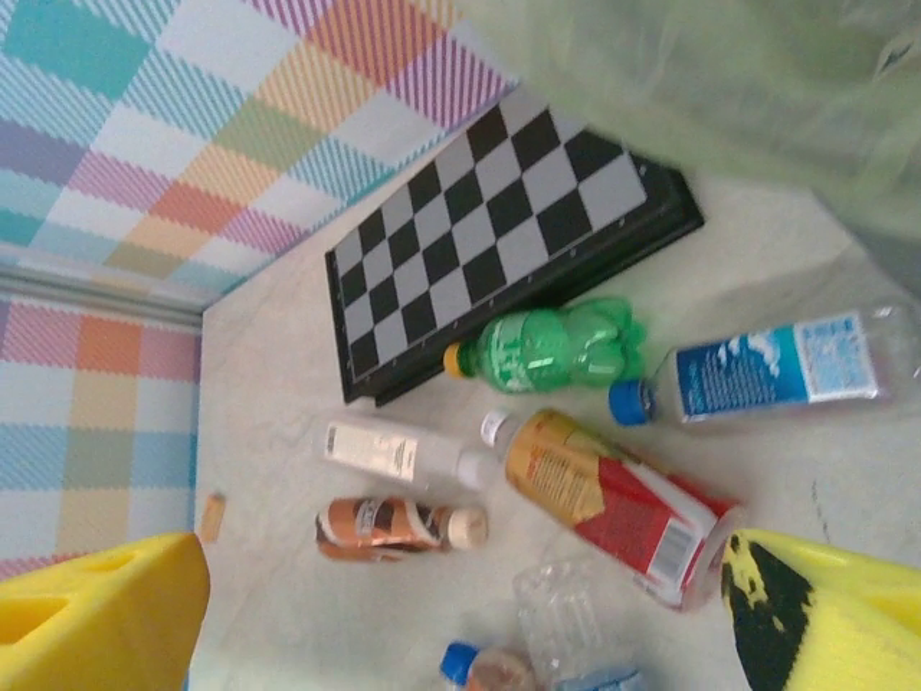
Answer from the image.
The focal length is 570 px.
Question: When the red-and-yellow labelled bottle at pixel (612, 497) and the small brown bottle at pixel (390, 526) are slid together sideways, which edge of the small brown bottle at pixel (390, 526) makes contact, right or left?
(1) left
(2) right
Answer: 2

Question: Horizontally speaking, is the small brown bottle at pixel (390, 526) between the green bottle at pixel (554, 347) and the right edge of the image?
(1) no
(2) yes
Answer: 1

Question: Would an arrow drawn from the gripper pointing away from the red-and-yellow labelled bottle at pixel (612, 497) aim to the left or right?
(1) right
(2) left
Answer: 2

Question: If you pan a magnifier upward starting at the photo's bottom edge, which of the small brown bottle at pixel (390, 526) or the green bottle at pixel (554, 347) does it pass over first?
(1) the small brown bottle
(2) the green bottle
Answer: 1

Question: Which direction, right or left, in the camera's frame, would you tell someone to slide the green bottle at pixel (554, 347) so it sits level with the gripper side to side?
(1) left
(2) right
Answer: 1

